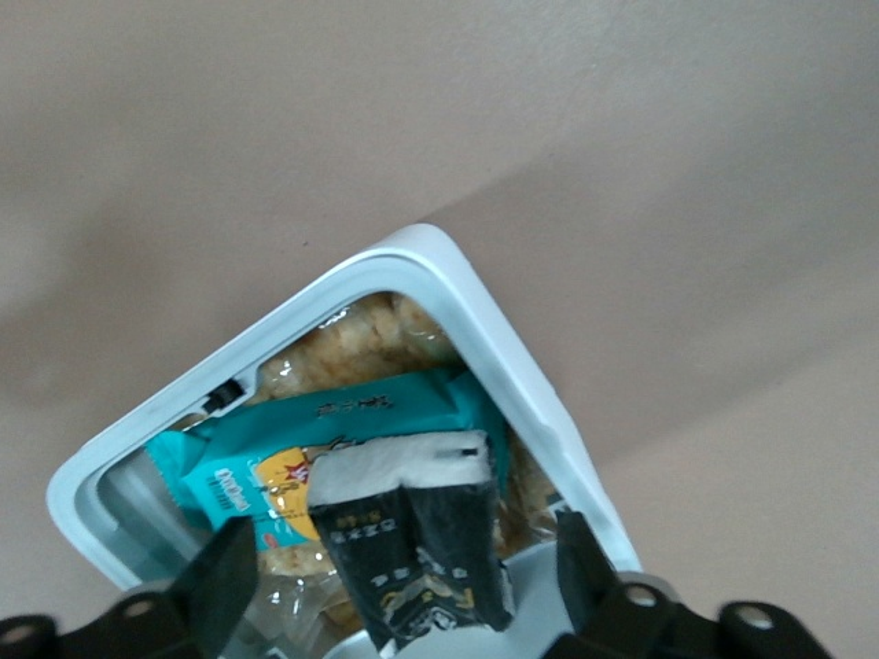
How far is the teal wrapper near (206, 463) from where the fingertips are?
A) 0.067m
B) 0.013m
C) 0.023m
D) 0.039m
A
